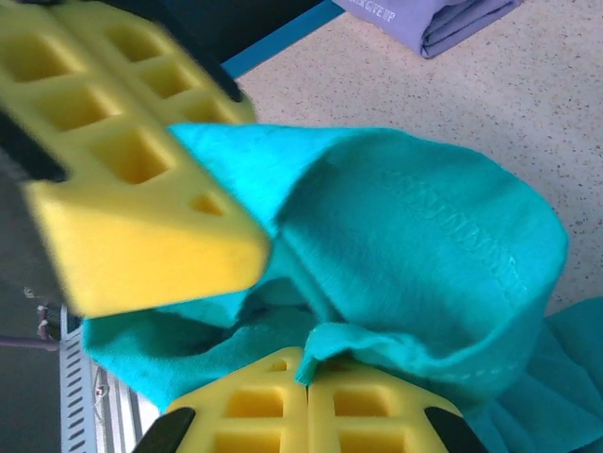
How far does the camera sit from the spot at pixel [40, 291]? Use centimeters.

Close to 7.4 centimeters.

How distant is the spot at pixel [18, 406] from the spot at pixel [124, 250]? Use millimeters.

It's about 485 millimeters.

